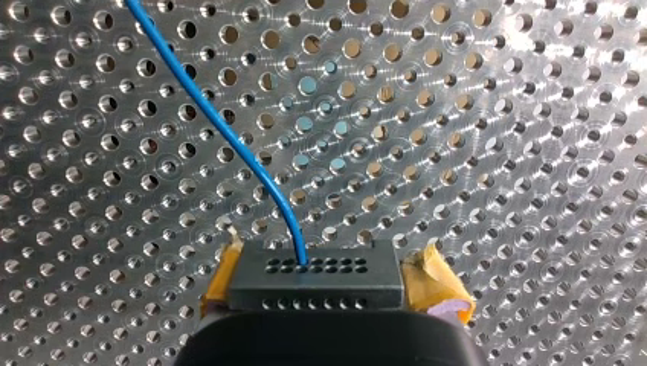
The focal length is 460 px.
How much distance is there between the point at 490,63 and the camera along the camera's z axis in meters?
0.228

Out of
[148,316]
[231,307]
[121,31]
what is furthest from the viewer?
[148,316]

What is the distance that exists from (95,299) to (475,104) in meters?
0.242

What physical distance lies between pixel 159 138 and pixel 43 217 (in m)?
0.083

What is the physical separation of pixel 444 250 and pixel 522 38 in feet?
0.387

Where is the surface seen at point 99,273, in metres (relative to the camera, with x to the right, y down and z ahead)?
(-0.131, 0.045, 0.268)

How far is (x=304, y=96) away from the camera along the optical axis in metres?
0.234

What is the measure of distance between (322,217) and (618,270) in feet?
0.573

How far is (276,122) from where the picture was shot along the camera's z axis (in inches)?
9.36

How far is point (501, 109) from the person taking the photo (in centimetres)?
23.5

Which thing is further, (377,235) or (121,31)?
(377,235)

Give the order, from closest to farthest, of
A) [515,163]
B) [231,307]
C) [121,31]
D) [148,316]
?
1. [231,307]
2. [121,31]
3. [515,163]
4. [148,316]

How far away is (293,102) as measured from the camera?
0.769 ft

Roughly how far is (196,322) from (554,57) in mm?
246

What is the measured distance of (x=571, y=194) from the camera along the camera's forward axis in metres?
0.251

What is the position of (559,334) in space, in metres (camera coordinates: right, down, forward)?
(0.143, 0.085, 0.283)

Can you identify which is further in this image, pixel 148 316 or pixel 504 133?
pixel 148 316

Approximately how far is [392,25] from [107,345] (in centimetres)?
25.2

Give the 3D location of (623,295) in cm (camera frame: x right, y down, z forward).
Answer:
(17.6, 5.9, 27.3)

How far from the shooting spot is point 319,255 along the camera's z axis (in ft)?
0.353

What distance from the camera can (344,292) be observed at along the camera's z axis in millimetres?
95

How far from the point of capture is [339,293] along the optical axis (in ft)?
0.311
